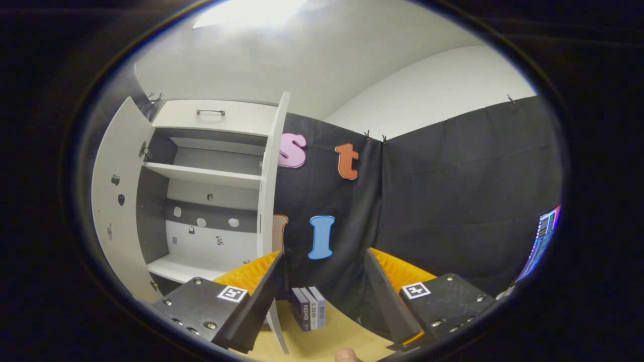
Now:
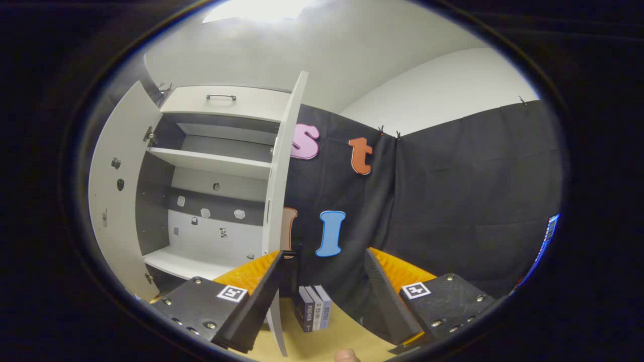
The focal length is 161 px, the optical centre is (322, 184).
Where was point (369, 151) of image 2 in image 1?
[355, 156]
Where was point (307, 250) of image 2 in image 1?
[300, 253]
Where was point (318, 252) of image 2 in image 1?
[310, 255]
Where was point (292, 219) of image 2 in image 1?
[283, 226]
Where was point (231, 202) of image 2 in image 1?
[225, 211]
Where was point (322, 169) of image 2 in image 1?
[310, 176]
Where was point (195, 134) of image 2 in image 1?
[187, 147]
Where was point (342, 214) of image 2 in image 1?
[331, 218]
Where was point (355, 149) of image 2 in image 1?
[341, 155]
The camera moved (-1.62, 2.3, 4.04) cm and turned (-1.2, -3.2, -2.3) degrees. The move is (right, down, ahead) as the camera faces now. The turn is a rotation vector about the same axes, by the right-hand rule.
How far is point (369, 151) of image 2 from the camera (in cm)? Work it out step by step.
Same point in image 1: (355, 156)
Lens distortion: too large to triangulate
Estimated depth ≈ 104.1 cm
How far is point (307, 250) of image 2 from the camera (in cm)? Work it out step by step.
Same point in image 1: (300, 253)
Lens distortion: too large to triangulate
Estimated depth ≈ 85.2 cm
